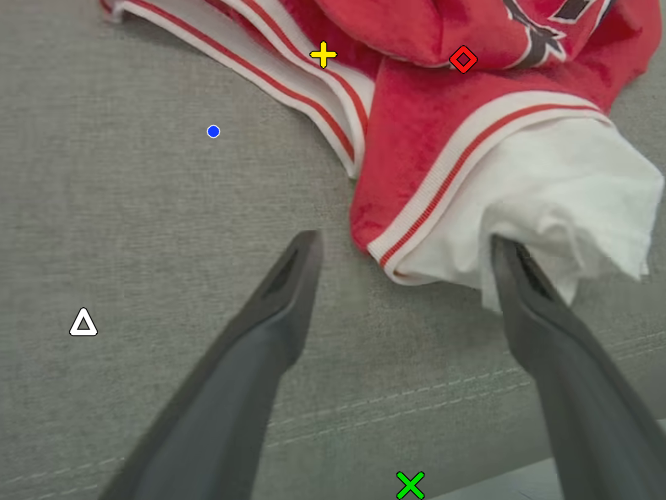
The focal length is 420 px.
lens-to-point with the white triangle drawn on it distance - 15.9 centimeters
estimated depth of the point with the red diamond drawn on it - 14.7 centimeters
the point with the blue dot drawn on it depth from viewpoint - 19.1 centimeters
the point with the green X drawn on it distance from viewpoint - 16.0 centimeters
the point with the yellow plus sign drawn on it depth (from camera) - 18.5 centimeters
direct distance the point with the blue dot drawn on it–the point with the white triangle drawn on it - 9.1 centimeters
